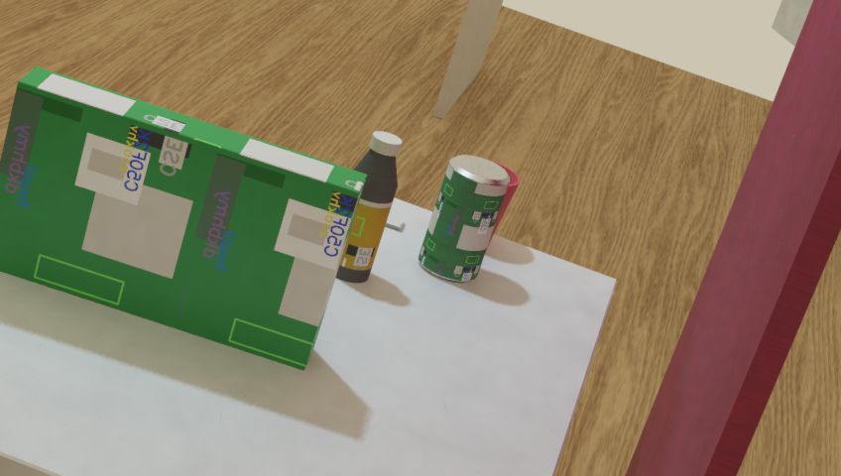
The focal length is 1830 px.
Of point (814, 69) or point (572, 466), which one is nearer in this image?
point (814, 69)

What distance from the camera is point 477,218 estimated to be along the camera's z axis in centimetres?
189.3

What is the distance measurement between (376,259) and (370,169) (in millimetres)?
144

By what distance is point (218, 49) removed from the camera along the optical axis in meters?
5.114

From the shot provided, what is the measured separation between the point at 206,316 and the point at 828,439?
2.589m

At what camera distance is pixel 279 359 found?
1.648 meters

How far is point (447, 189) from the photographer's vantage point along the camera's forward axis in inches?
74.64

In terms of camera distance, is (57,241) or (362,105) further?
(362,105)

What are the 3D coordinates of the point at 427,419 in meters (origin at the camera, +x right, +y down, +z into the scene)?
(0.007, 0.163, 1.635)

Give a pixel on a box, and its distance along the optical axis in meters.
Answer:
(172, 216), 1.610 meters

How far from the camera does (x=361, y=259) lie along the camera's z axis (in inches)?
72.47

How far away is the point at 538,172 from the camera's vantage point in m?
4.973

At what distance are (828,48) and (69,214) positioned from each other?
67.2cm

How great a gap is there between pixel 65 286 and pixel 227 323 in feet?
0.492

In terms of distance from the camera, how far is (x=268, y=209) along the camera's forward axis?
1597 mm

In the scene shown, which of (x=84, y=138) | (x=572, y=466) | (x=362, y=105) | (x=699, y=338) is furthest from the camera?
(x=362, y=105)

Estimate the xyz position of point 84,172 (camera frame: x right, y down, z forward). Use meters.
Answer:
(-0.294, -0.058, 1.605)

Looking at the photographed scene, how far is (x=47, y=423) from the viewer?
1.443 meters
